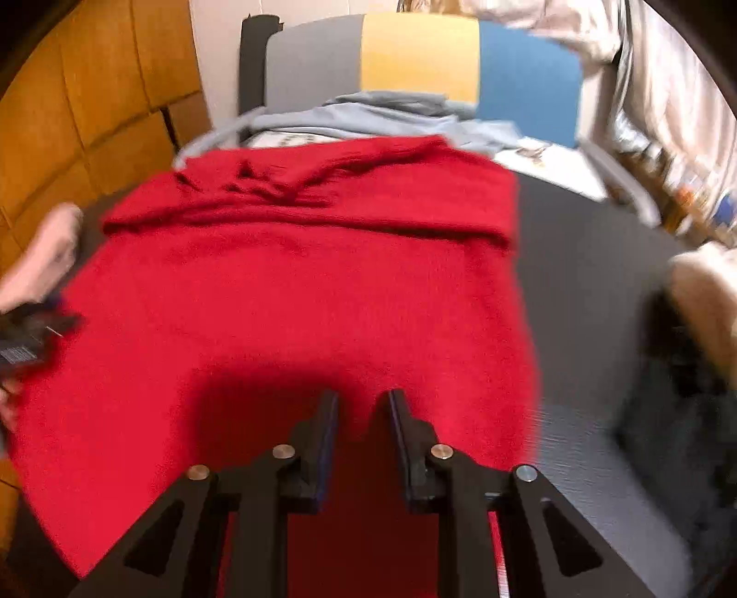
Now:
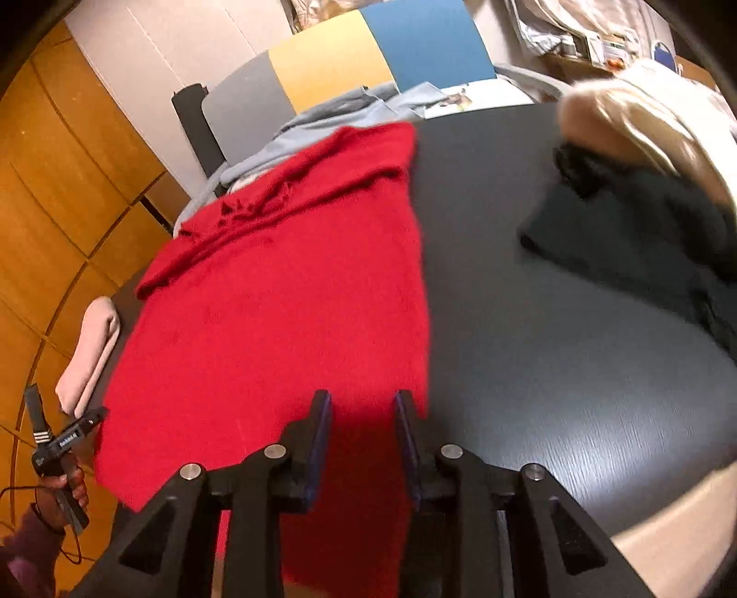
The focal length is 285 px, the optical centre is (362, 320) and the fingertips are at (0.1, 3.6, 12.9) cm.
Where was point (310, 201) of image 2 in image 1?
[375, 222]
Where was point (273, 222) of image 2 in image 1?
[306, 222]
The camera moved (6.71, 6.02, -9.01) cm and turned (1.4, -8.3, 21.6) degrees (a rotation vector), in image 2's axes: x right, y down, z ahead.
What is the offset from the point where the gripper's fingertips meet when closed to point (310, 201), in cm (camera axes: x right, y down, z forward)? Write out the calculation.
Same point in image 1: (375, 222)
Lens distortion: small
Corrected for the turn = (375, 222) rotated by (-1.4, 8.3, -21.6) degrees = (380, 223)
Parallax in x = 380 - 310 = 70 px
Pixels from centre = 380 - 362 = 18 px
Depth = (focal length · move right - pixels from centre · move ahead) / parallax = (285 · 6.71 - 18 · (-9.01)) / 70 = (1912.35 - (-162.18)) / 70 = 2074.53 / 70 = 29.6 cm
Right of the camera ≈ -5.8 cm
Down from the camera ≈ -13.3 cm
From the fingertips = (right, down, depth) - fingertips = (-5.8, -13.3, 29.6) - (0.1, 3.6, 12.9) = (-5.9, -16.9, 16.7) cm
Between the fingers? no
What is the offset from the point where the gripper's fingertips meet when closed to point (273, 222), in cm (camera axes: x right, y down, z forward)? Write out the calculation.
Same point in image 1: (306, 222)
Lens distortion: too large to triangulate
Depth ≈ 31.1 cm
Right of the camera ≈ -10.5 cm
Down from the camera ≈ -11.6 cm
From the fingertips = (right, down, depth) - fingertips = (-10.5, -11.6, 31.1) - (0.1, 3.6, 12.9) = (-10.6, -15.2, 18.2) cm
Between the fingers? no
